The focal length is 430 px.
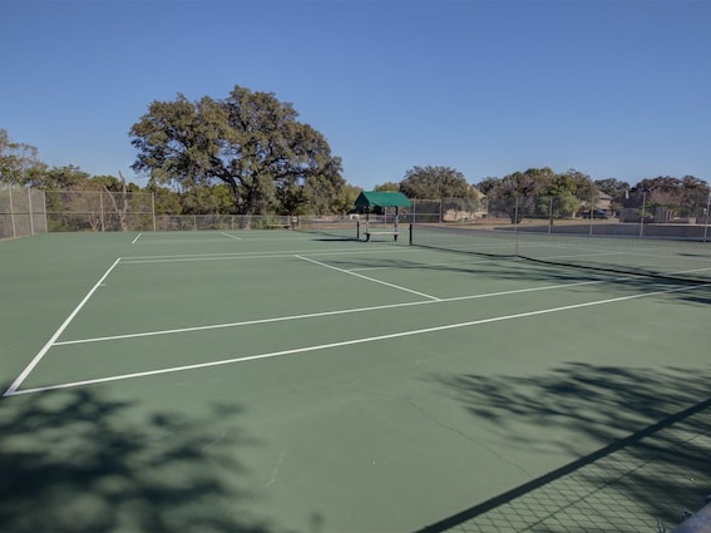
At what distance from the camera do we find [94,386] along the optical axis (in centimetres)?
468

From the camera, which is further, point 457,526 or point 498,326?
point 498,326

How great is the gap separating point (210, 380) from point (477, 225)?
3615 cm

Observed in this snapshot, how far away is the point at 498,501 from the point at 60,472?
309 cm

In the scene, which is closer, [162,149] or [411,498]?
[411,498]

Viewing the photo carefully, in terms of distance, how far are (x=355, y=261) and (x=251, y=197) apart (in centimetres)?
3001

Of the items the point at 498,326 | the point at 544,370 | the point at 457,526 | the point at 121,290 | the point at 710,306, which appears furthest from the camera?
the point at 121,290

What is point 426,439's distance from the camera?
3621 mm

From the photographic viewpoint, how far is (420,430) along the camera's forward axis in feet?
12.4

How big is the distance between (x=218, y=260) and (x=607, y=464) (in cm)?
1493

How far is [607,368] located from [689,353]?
1.56 metres

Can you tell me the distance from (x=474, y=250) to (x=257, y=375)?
660 inches

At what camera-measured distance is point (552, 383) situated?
4.73 metres

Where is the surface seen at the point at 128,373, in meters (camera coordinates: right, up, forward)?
(-2.61, -1.23, 5.07)

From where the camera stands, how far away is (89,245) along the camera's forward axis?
74.6 feet

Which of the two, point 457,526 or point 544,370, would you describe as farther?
point 544,370

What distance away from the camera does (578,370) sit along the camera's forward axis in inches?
201

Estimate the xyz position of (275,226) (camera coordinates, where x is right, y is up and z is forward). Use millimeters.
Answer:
(-7523, 3777, 41042)

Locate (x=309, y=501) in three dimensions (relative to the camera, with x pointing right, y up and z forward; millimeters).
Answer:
(-305, -1546, 2878)

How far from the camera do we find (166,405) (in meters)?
4.24

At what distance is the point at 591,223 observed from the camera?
29.0m

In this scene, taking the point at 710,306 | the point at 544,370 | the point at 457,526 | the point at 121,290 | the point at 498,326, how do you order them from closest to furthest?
the point at 457,526 → the point at 544,370 → the point at 498,326 → the point at 710,306 → the point at 121,290

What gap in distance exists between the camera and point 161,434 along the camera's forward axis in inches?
146
